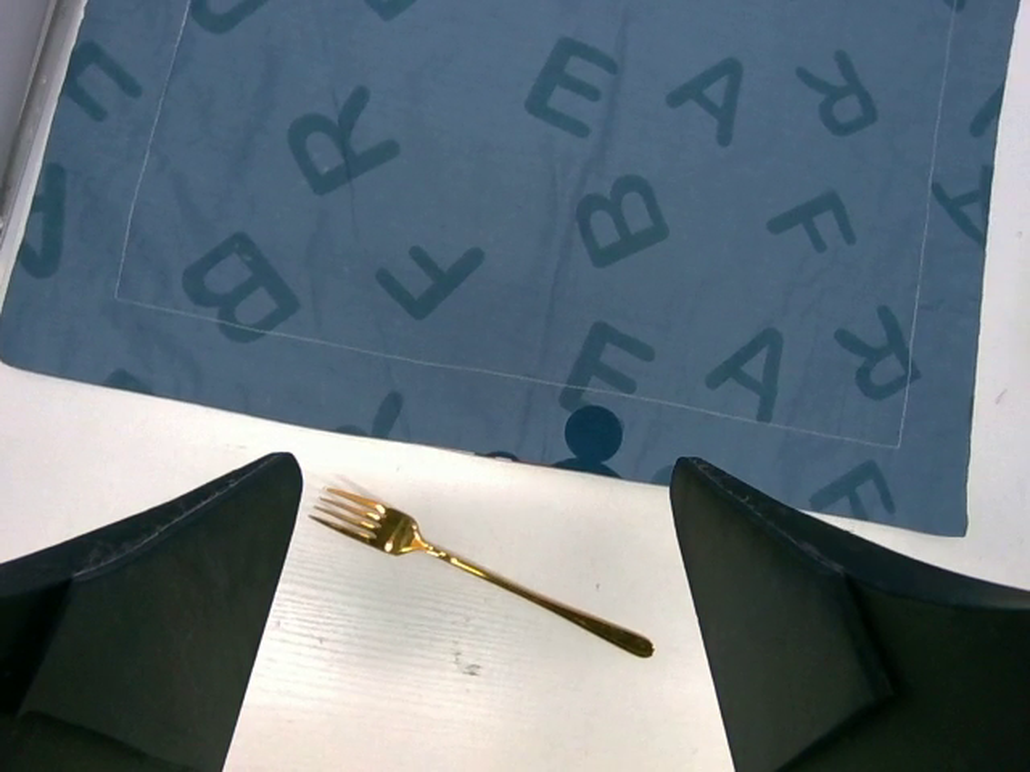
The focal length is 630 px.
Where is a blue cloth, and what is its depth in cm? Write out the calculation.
Location: (453, 224)
Endpoints: (42, 175), (982, 267)
Span in pixels = sqrt((982 - 42)^2 + (267 - 175)^2) = 944 px
Physical span: about 58.2 cm
Depth = focal length * physical span / span in pixels = 630 * 58.2 / 944 = 38.8 cm
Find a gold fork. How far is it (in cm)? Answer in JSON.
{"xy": [388, 529], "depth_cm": 34.8}
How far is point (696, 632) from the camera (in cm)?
37.4
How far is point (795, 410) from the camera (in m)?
0.393
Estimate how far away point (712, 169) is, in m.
0.396
